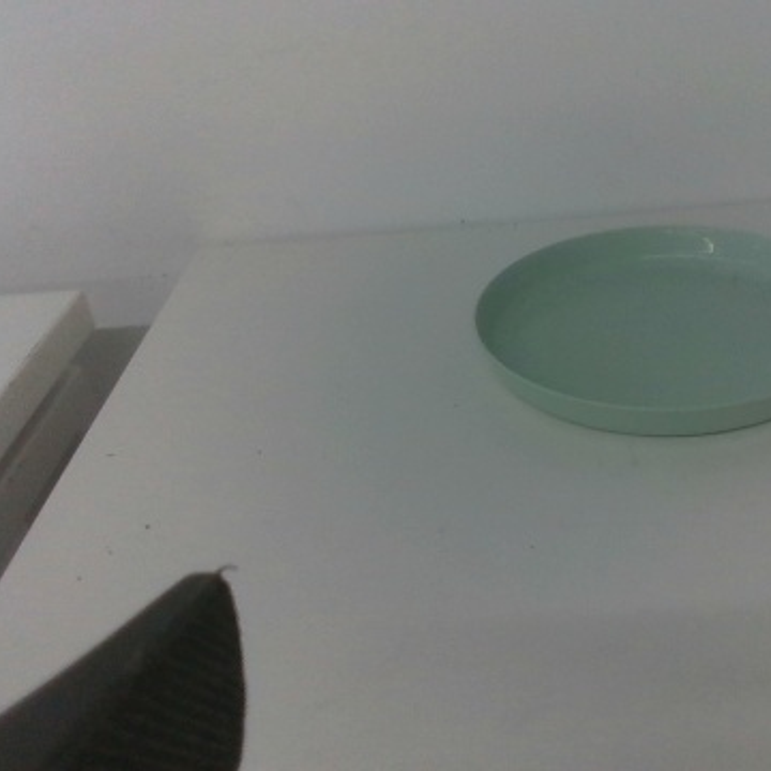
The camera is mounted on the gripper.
fingertips to the mint green bowl located at 664,330 along approach axis (meters): 0.356
the mint green bowl located at 664,330 left/right from fingers (meters): 0.076 right
